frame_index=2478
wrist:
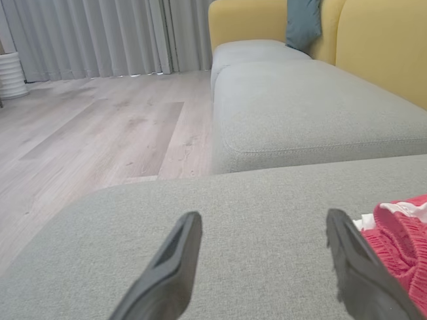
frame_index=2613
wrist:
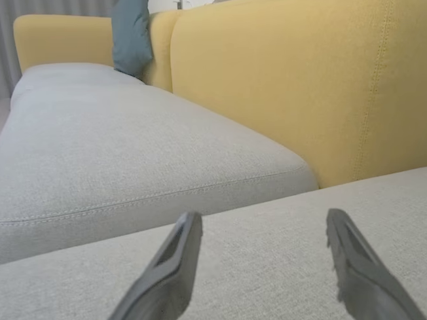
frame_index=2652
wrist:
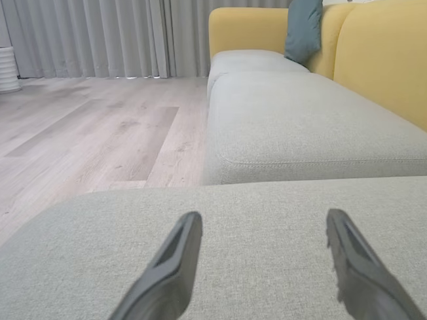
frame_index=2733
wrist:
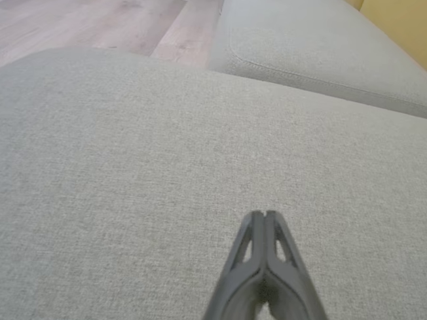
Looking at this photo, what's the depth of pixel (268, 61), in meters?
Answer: ~0.62 meters
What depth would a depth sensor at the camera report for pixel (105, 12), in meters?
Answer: ~1.77 meters
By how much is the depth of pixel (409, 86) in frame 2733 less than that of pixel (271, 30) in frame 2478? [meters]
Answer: 2.04 meters
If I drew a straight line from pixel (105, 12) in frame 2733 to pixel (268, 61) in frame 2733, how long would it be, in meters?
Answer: ~1.42 meters
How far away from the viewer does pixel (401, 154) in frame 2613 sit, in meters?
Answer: ~0.59 meters
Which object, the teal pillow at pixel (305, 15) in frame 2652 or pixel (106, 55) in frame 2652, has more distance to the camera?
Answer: Pixel (106, 55) in frame 2652
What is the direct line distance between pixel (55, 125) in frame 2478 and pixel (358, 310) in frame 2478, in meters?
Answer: ~2.40 meters
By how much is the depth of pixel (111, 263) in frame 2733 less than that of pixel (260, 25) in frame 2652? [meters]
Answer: 2.49 meters
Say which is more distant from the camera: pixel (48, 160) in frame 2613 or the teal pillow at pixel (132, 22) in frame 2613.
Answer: The teal pillow at pixel (132, 22) in frame 2613
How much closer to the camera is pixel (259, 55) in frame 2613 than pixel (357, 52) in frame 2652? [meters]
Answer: 0.47 meters
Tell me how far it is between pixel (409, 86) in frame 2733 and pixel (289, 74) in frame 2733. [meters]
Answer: ~0.28 meters
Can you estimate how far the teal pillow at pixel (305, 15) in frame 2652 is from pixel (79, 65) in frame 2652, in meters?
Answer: ~2.78 meters
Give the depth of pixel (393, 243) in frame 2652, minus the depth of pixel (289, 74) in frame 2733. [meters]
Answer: -0.32 meters
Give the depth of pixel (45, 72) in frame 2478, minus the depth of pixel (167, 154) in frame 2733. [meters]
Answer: 3.57 meters
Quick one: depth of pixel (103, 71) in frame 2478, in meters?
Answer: ~3.82 meters
